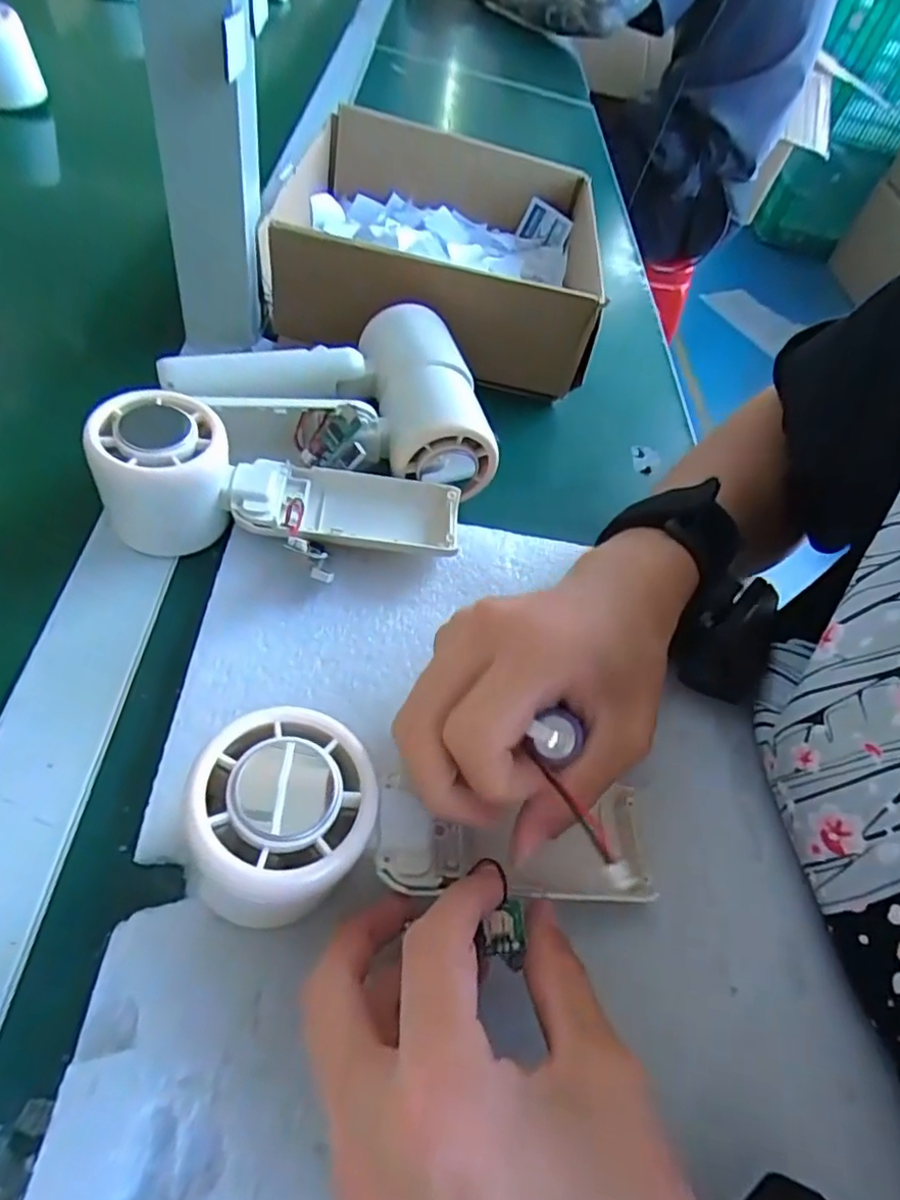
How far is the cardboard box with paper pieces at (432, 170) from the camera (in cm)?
46.3
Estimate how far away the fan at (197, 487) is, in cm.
30.4
